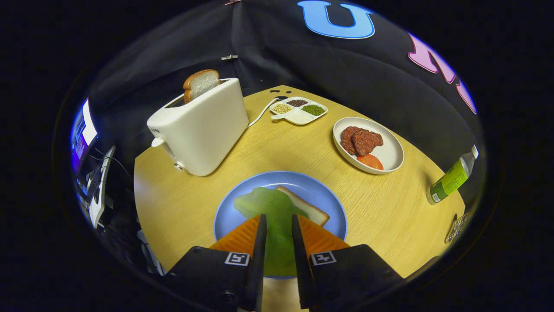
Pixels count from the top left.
> Can you tell me which is farther away, the toaster at (x=201, y=128) or the greens at (x=272, y=207)?
That would be the toaster.
> What is the distance between the camera and the bread at (x=309, y=209), in cm?
19.9 cm from the camera.
> How far is the blue plate at (x=315, y=184) from me, looking through this camera, in cm?
Its depth is about 22.2 cm.
> Need to know the nearer one: the spot at pixel (x=287, y=109) or the spot at pixel (x=162, y=176).
The spot at pixel (x=162, y=176) is closer to the camera.
> What is the direct line distance between the greens at (x=272, y=207) and the blue plate at (x=315, y=184), in cm?
roughly 8.9 cm
